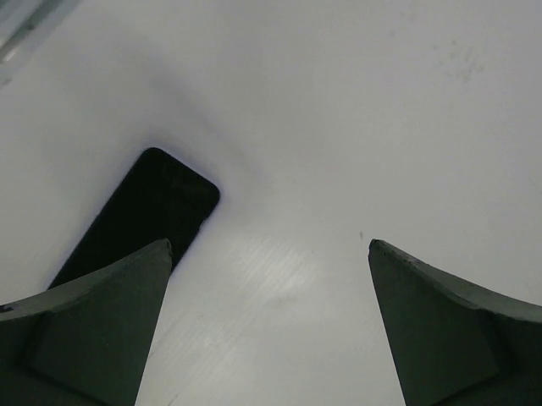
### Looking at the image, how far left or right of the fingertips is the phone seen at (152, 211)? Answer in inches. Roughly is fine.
Left 4 inches

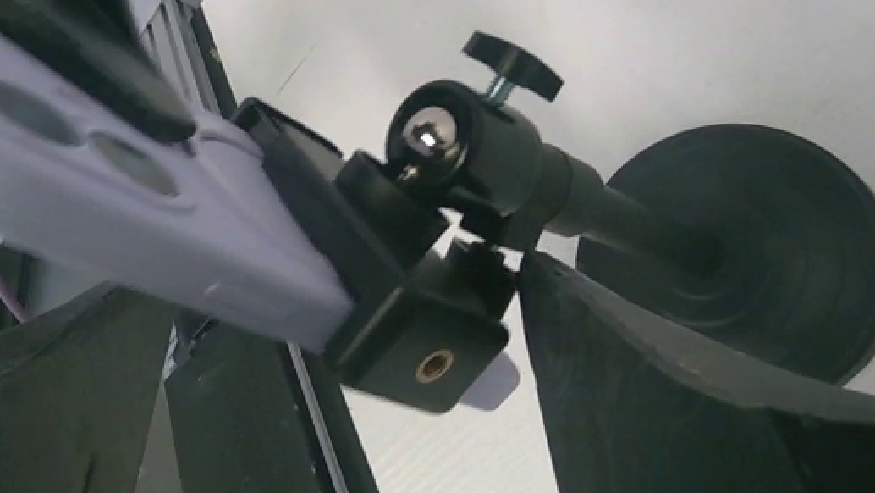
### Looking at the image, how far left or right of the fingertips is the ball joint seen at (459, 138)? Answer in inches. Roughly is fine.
Right 1 inch

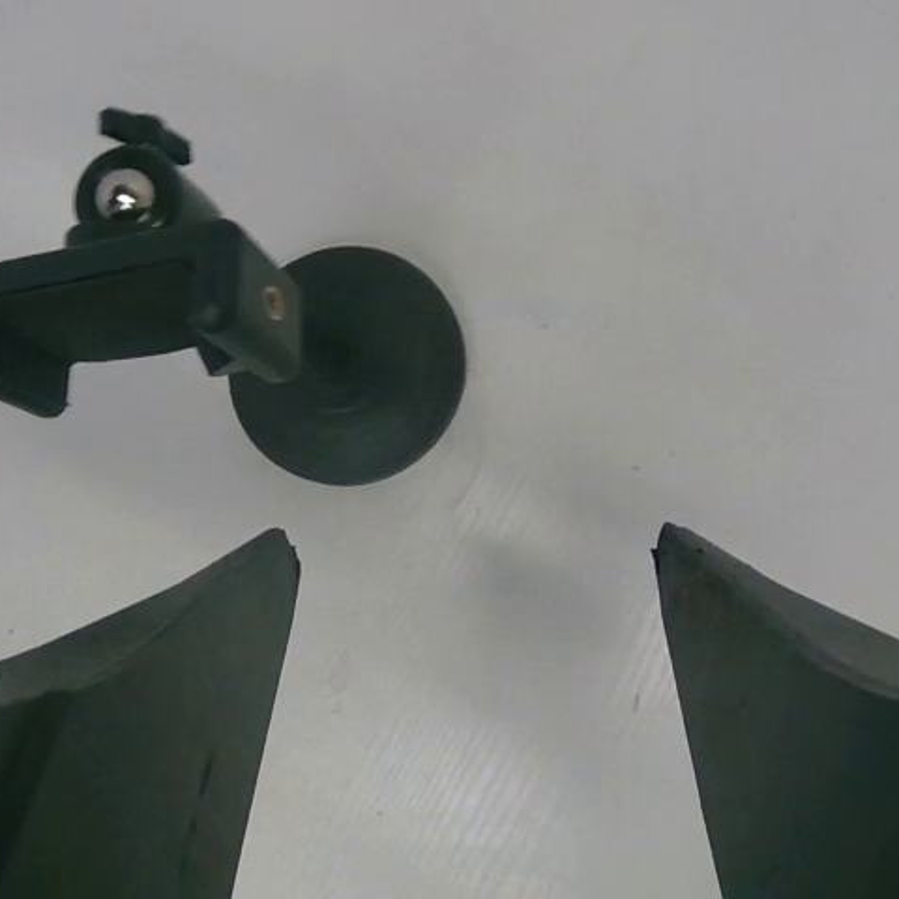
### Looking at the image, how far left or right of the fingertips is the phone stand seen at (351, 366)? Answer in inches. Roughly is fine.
Left 2 inches

